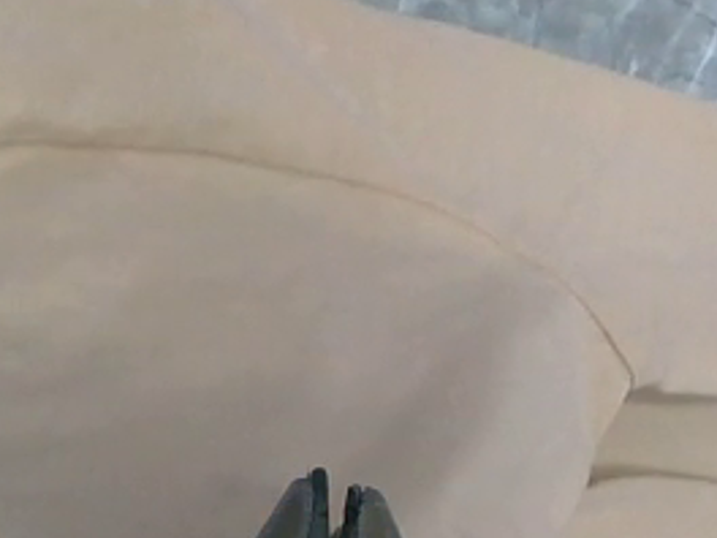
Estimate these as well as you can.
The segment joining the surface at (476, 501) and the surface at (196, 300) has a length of 10.1 centimeters.
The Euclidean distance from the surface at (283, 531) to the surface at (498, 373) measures 20.2 centimeters.
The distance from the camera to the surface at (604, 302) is 34.7 centimeters.
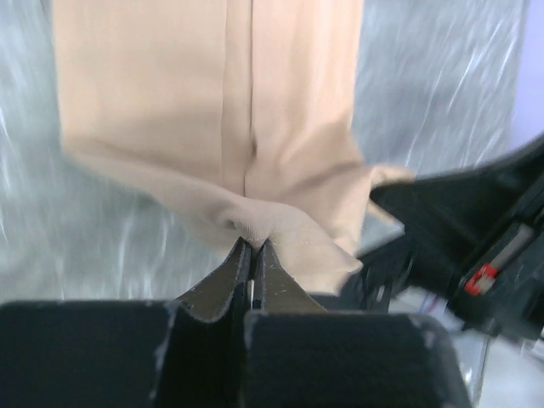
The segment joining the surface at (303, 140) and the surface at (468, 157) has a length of 31.5 centimeters.
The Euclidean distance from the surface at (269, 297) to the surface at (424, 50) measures 37.4 centimeters.
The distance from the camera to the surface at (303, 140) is 28.7 centimeters.
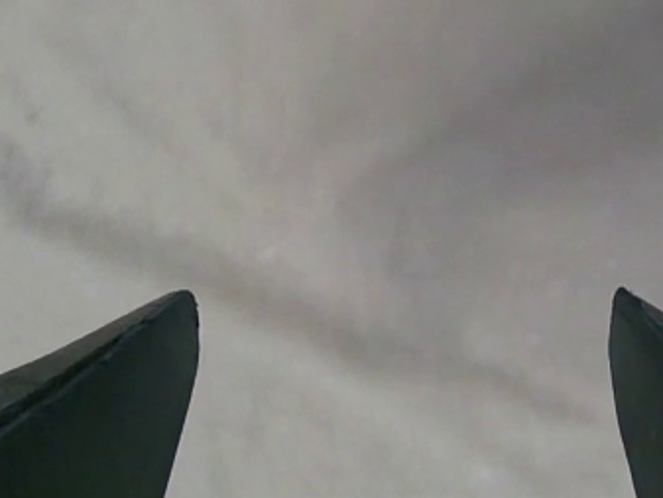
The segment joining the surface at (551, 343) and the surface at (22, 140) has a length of 14.5 centimeters.
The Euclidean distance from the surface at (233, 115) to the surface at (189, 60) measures 1.6 centimeters.
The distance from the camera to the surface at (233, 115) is 19.1 centimeters.
